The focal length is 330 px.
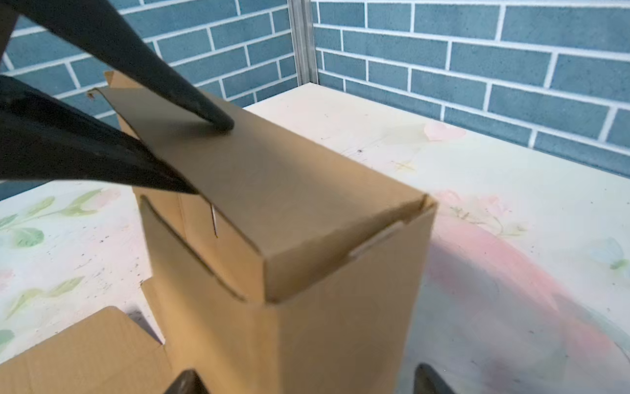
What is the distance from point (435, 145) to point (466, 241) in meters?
0.157

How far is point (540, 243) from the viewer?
273 mm

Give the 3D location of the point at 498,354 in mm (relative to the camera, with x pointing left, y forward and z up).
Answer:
(-111, 207, -89)

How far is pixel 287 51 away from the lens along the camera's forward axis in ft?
2.201

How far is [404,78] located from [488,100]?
0.137 metres

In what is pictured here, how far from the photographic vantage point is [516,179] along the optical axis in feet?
1.115

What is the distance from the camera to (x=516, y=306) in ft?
0.756

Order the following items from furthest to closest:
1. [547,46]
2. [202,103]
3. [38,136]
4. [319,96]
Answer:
[319,96] → [547,46] → [202,103] → [38,136]

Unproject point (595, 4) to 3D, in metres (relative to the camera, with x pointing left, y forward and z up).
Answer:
(-0.261, 0.320, 0.169)

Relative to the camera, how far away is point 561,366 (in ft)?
0.648

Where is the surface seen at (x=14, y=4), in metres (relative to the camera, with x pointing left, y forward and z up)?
(0.060, 0.063, 0.036)

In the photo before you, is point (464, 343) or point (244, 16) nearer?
point (464, 343)

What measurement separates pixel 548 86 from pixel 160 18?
1.767 feet

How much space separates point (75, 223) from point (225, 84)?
1.161 ft

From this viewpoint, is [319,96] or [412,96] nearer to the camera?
[412,96]

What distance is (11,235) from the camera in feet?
1.172

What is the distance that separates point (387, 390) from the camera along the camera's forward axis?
0.105m

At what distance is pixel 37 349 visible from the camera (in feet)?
0.682

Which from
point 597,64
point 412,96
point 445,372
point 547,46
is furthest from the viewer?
point 412,96

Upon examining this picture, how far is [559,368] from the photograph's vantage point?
7.76 inches

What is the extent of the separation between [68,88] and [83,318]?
36.3 cm

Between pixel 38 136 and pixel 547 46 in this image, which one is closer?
pixel 38 136

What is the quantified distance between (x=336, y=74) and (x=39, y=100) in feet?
1.988
